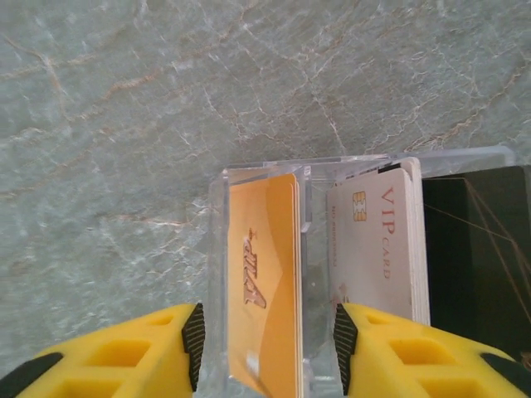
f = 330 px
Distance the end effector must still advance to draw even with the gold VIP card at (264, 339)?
19 millimetres

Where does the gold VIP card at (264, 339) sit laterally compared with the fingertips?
2 millimetres left

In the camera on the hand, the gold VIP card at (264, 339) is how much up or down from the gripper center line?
32 millimetres down

